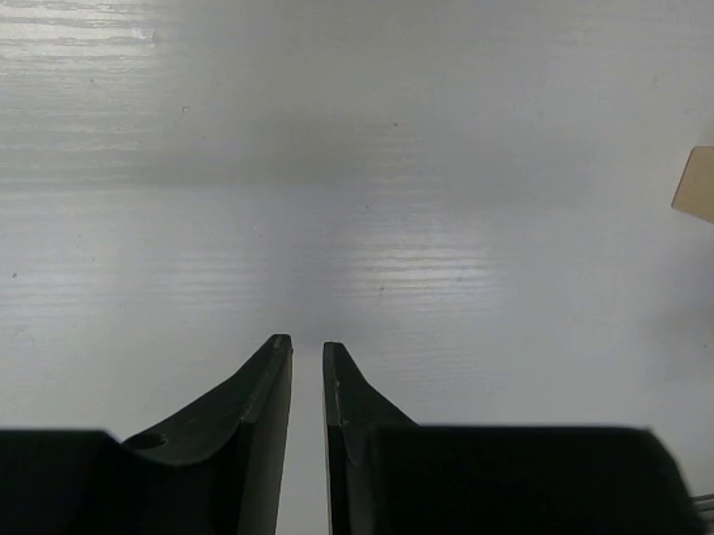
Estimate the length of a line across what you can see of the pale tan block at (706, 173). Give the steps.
Physical size: about 3.3 cm
Endpoints: (706, 146), (706, 221)
Size in the image = 221 - 146 = 75 px
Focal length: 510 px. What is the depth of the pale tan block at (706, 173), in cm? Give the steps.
Depth = focal length * physical size / size in the image = 510 * 3.3 / 75 = 22.4 cm
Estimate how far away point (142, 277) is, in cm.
20.3
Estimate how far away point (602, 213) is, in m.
0.239
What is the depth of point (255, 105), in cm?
18.4
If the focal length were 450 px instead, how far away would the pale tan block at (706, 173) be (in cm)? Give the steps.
Depth = focal length * physical size / size in the image = 450 * 3.3 / 75 = 19.8 cm
